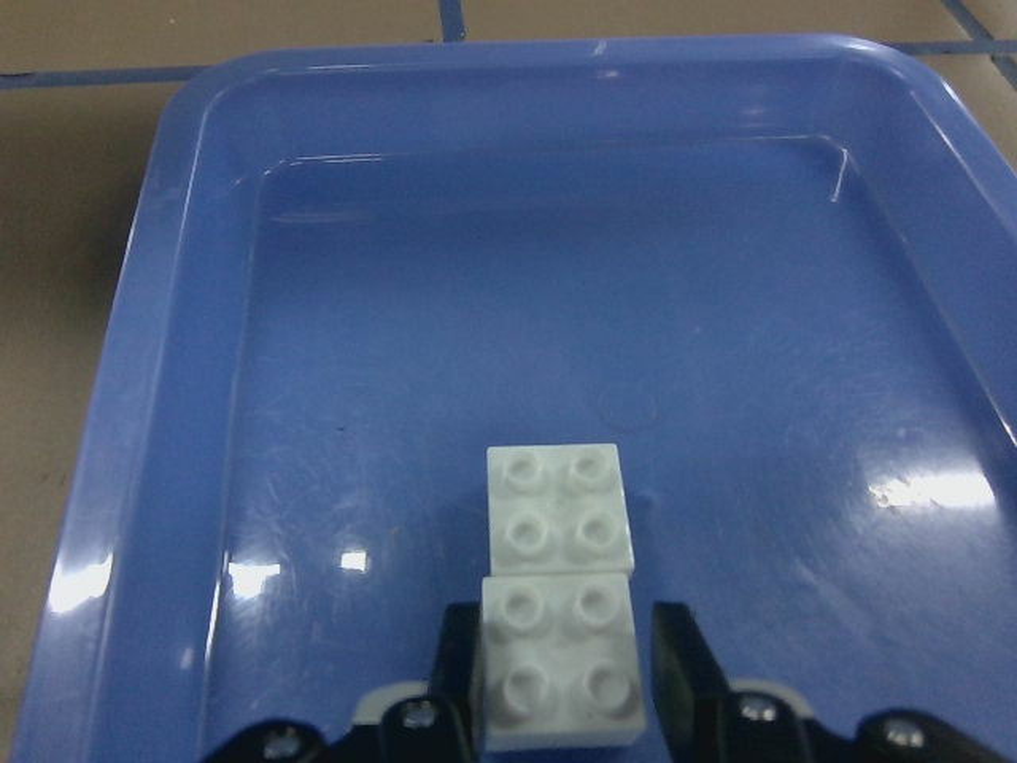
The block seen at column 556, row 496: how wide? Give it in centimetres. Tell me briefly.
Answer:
3.2 centimeters, roughly.
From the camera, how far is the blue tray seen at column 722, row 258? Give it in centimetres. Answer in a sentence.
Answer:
It's roughly 24.9 centimeters from the lens.
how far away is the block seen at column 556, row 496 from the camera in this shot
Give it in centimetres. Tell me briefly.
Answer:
Somewhere near 17.5 centimeters.
